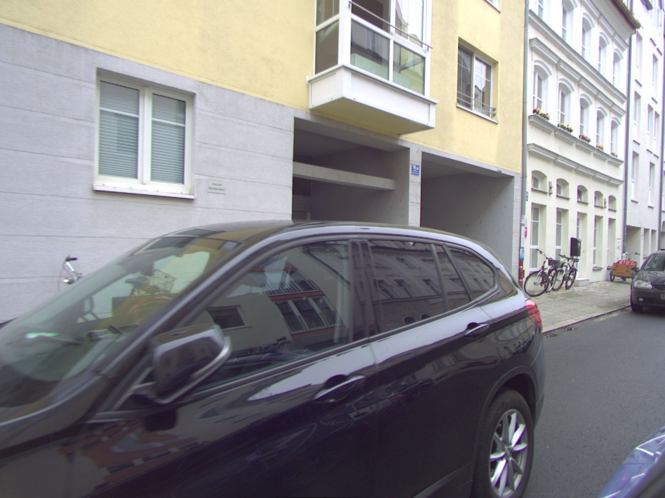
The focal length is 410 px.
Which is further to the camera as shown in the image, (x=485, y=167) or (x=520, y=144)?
(x=520, y=144)

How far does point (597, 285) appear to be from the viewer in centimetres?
1442

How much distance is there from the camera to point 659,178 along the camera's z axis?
2263 cm

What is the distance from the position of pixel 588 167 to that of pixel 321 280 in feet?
48.8

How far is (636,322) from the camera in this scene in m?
8.47

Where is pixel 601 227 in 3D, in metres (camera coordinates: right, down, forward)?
(10.74, -0.83, 16.78)

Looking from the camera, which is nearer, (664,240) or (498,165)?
(498,165)

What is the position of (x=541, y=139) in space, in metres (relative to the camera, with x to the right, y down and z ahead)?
(6.19, -3.11, 12.33)

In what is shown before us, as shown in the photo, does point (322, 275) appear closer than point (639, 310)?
Yes

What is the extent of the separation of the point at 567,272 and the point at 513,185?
3559 millimetres

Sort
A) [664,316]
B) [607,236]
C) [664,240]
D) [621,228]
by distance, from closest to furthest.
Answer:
[664,316]
[607,236]
[621,228]
[664,240]

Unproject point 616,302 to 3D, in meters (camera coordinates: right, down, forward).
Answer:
(7.51, 1.35, 11.12)

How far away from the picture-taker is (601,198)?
55.0 feet

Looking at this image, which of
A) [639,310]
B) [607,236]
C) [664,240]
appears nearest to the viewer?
[639,310]

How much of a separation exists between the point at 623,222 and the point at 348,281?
64.3 feet

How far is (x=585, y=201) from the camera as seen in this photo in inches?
585

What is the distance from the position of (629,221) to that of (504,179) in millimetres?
11293

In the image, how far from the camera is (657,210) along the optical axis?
22.6 meters

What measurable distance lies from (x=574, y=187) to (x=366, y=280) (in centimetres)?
1320

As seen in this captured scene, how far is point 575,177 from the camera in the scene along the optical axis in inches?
561

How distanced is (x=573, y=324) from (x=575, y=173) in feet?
26.5

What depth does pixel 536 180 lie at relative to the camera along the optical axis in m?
13.0

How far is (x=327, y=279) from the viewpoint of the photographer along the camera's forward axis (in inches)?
136
